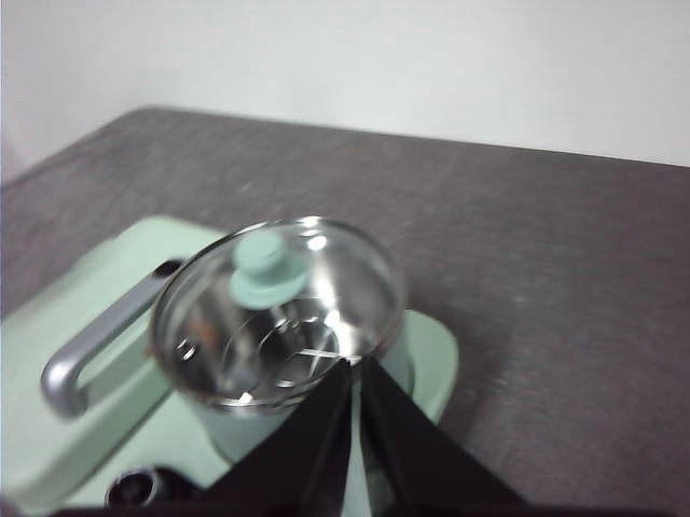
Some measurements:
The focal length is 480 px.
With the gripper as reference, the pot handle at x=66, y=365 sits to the left.
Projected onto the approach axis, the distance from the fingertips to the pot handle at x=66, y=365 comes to 16.1 centimetres.
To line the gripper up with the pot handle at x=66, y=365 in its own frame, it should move 18.3 centimetres left and 10.5 centimetres down.
